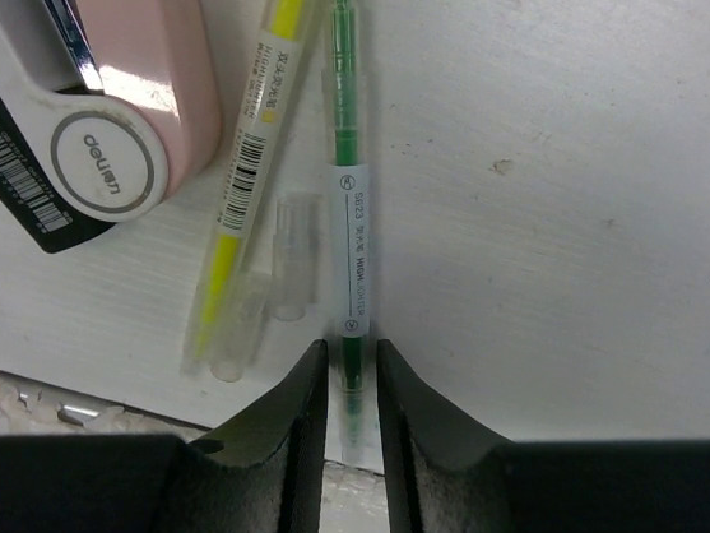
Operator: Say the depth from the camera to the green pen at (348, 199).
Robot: 12.3 centimeters
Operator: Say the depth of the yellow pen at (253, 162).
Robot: 11.9 centimeters
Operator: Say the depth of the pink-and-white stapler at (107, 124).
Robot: 9.8 centimeters
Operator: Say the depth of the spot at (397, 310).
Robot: 14.3 centimeters
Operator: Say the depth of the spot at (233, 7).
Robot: 11.1 centimeters
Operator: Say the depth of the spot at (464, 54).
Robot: 11.2 centimeters
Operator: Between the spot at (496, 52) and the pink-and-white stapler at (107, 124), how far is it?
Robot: 8.3 centimeters
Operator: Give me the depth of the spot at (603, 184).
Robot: 12.2 centimeters
